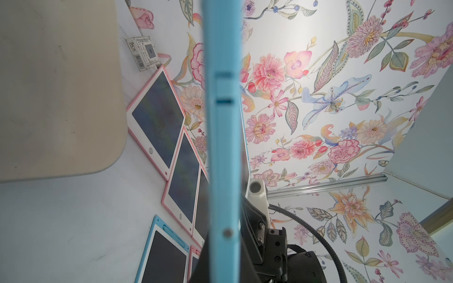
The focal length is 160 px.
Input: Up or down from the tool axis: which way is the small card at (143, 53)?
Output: Up.
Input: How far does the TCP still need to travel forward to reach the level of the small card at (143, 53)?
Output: 36 cm.
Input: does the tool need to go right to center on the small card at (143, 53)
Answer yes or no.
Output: No.
